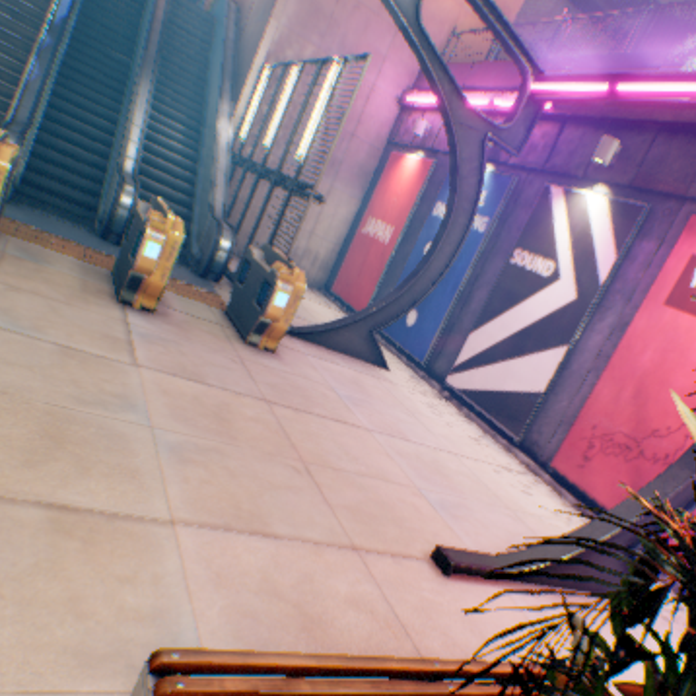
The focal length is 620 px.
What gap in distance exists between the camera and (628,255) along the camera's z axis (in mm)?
9877

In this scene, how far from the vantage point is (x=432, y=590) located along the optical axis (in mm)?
4884

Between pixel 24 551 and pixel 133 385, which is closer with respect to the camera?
pixel 24 551

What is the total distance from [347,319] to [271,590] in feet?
27.7

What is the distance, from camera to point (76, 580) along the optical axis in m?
3.43

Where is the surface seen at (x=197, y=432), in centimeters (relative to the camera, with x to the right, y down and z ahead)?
(-139, 83, 594)

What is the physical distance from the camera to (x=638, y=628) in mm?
5807

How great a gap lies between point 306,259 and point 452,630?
15.9 meters

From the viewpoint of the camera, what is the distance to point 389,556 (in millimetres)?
5132

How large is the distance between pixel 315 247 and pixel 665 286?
12103 mm

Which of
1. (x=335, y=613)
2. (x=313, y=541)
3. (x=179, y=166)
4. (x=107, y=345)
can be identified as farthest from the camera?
(x=179, y=166)

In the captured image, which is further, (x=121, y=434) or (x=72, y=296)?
(x=72, y=296)

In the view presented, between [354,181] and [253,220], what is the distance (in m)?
3.24

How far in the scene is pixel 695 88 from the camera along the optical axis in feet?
27.8

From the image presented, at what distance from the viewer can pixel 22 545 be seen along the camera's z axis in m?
3.53

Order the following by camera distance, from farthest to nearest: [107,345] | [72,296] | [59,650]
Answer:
1. [72,296]
2. [107,345]
3. [59,650]

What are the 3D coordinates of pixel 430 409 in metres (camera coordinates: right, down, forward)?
(1.53, 1.16, 11.12)

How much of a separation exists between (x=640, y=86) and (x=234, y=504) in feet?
28.1

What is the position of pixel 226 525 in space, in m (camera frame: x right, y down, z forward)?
(-0.88, 1.33, 4.57)

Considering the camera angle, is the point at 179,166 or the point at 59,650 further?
the point at 179,166

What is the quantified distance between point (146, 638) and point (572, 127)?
11.8m

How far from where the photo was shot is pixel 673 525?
66.6 inches

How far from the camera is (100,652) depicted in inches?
118
